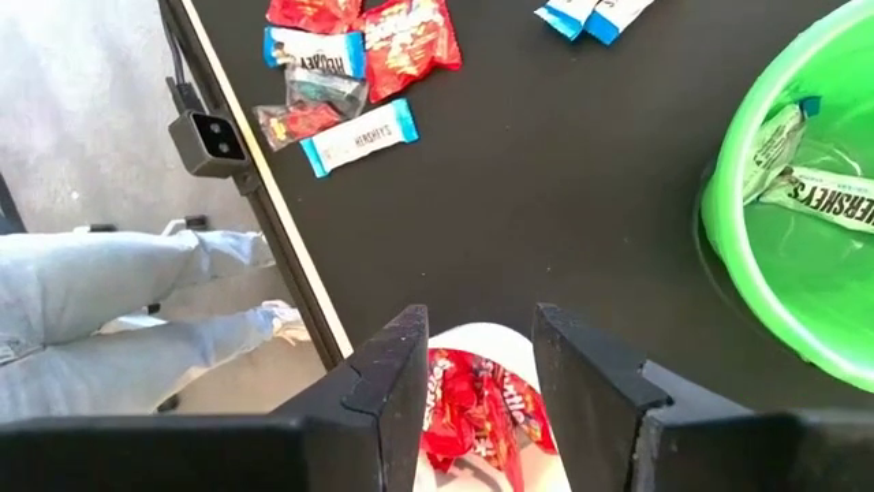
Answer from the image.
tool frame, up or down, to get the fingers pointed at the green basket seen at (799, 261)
down
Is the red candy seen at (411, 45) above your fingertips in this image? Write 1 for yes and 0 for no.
1
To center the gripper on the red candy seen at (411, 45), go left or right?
left
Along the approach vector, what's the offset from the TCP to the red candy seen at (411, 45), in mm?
about 272mm
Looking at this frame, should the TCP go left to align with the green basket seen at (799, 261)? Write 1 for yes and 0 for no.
0
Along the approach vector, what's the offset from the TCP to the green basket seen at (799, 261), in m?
about 0.172m
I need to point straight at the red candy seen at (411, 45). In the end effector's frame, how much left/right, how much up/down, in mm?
37mm left, 80mm up
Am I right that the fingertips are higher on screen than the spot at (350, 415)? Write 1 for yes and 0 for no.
1
